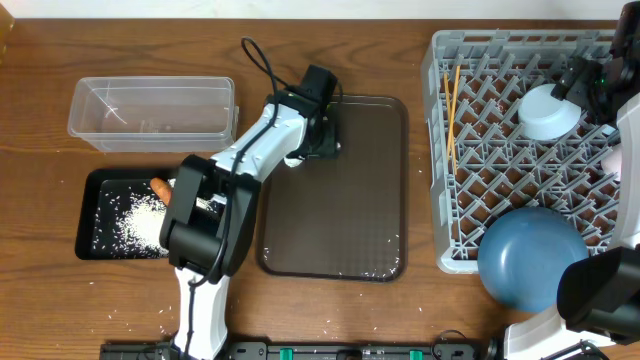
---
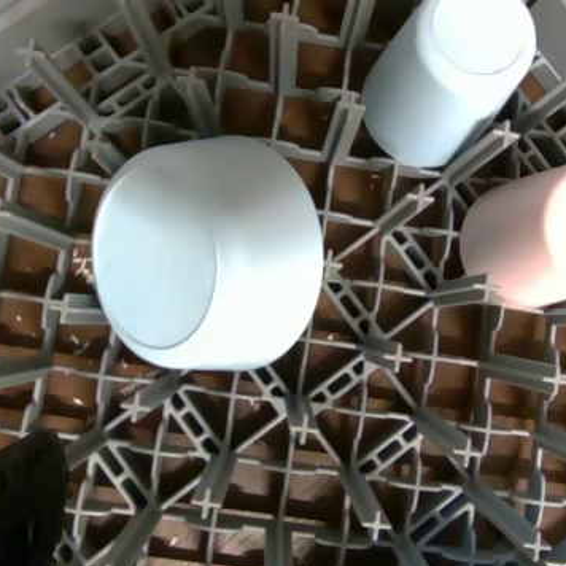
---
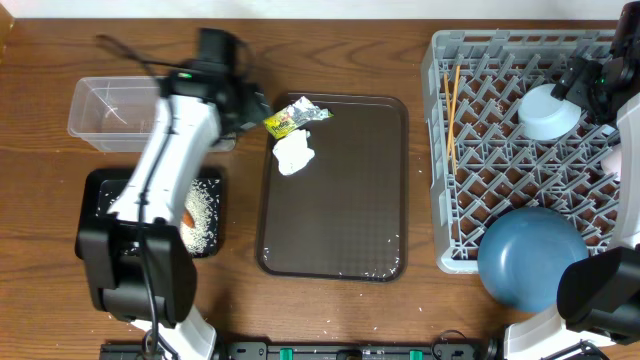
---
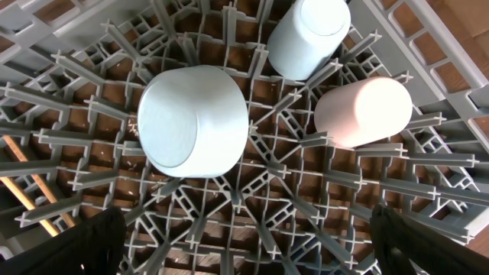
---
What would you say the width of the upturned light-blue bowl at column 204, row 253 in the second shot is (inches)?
Roughly 4 in.

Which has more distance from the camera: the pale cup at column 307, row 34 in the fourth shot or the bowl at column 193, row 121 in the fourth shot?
The pale cup is farther.

